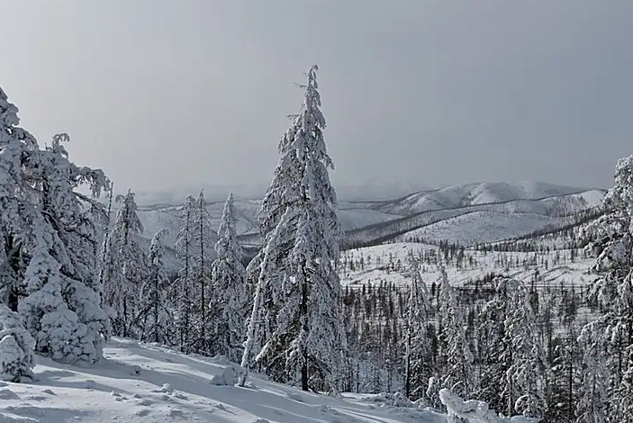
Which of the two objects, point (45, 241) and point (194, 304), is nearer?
point (45, 241)

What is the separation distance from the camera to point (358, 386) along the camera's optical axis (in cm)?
7574

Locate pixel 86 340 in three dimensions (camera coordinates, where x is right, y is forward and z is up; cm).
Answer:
(-599, 1527, -338)

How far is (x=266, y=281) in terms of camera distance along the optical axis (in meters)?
19.2

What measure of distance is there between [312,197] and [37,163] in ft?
27.6

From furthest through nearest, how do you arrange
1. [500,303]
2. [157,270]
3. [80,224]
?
[157,270] > [500,303] > [80,224]

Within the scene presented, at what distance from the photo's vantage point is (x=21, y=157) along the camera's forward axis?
16.8 metres

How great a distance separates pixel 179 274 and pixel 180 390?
37.7 meters

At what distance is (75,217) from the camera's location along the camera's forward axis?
1755 cm

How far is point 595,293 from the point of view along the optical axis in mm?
17722

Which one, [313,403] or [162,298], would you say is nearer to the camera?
[313,403]

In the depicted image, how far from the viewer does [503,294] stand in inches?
1258

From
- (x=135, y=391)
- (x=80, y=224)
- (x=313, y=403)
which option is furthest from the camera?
(x=80, y=224)

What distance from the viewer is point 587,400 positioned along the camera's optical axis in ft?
143

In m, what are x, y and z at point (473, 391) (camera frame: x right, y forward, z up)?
(10.14, 34.21, -11.39)

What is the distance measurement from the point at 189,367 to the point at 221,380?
327 centimetres

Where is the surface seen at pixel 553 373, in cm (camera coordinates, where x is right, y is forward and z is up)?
(1495, 3301, -1008)

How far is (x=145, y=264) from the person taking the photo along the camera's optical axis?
143 feet

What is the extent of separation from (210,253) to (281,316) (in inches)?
1004

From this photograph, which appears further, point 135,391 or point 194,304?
point 194,304

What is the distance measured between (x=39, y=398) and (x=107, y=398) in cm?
115

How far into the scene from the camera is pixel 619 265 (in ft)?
57.4

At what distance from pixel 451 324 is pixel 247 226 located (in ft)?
61.9
